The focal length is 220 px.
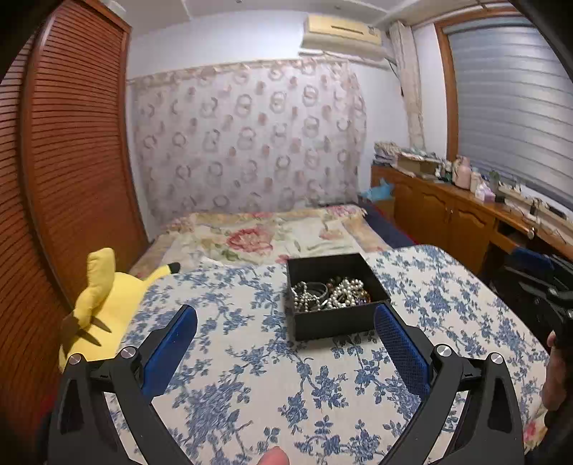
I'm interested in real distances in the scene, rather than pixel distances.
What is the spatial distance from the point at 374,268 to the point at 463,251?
1.25 meters

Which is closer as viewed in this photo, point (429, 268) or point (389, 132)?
point (429, 268)

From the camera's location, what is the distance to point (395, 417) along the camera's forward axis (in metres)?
0.16

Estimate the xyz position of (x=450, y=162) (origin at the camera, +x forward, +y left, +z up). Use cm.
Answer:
(144.1, -144.6, 71.2)

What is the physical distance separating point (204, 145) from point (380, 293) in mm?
2035

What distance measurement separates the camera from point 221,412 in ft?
0.59

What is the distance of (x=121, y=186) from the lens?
0.91m

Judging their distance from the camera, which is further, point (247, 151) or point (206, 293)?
point (247, 151)

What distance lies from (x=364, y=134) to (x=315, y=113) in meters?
0.56

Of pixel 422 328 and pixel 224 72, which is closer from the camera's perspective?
pixel 422 328

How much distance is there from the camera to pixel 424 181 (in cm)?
144.7

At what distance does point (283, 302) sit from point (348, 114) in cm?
216.1

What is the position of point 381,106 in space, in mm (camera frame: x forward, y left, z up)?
(1883, -1032, 1489)

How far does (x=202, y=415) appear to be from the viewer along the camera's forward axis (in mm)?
174

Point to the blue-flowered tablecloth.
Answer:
(250, 375)

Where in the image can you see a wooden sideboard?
(466, 215)

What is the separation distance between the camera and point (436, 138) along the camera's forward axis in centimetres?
158.2

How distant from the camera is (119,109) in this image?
0.76 meters

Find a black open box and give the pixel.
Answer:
[336,321]

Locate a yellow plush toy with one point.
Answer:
(107, 304)

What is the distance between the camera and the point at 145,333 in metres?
0.28

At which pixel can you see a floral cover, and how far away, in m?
[269,232], 1.259 m
